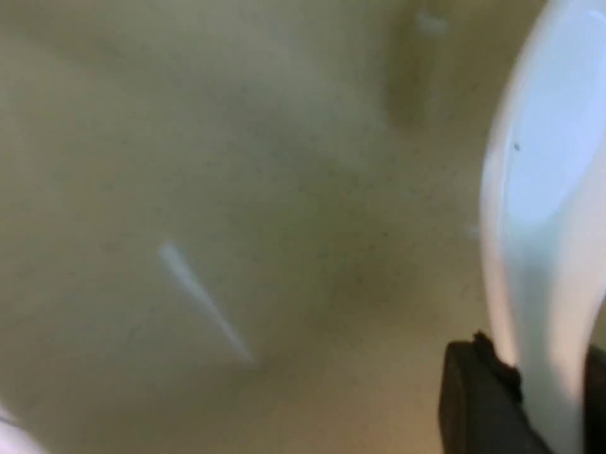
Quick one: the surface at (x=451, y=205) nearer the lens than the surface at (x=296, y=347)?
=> yes
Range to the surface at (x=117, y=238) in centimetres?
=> approximately 18.5 centimetres
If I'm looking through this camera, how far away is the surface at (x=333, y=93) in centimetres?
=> approximately 15.4 centimetres
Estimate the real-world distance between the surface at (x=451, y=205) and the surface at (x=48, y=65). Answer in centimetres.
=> approximately 11.7 centimetres
